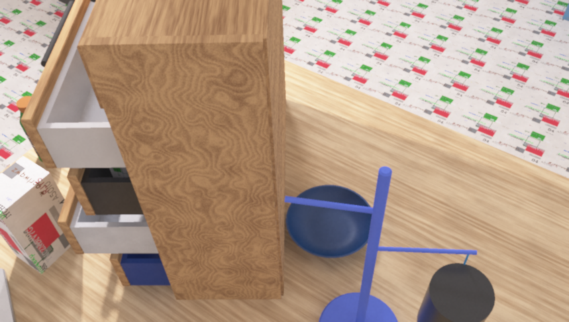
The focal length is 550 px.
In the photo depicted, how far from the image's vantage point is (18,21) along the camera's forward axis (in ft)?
8.081

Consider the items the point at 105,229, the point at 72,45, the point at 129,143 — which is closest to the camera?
the point at 129,143

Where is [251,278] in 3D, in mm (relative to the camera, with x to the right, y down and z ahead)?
(-48, 171, 808)

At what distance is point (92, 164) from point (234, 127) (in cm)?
19.2

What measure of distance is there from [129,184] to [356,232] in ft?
1.343

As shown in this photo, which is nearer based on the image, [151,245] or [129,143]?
[129,143]

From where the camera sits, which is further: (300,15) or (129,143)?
(300,15)

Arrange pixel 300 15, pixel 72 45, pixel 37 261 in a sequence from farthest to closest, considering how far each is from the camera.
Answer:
pixel 300 15 > pixel 37 261 > pixel 72 45

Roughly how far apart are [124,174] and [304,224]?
347 millimetres

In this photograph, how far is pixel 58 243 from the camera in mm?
903

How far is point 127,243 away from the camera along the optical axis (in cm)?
77.5

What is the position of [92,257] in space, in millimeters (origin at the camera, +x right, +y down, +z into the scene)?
(-317, 160, 917)

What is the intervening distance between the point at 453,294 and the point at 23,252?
25.34 inches

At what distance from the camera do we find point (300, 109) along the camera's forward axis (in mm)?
1135

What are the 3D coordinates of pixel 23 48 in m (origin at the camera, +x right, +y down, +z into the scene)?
(-1.099, -0.474, 2.333)

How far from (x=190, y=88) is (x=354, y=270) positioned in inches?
18.77

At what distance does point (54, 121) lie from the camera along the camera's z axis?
0.629 m

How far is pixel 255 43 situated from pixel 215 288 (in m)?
0.458

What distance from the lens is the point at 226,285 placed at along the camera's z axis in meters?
0.825

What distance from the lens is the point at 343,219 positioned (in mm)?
947

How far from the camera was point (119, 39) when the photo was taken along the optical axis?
0.498 meters

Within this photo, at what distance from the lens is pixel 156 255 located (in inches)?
35.41

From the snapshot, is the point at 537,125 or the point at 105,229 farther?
the point at 537,125
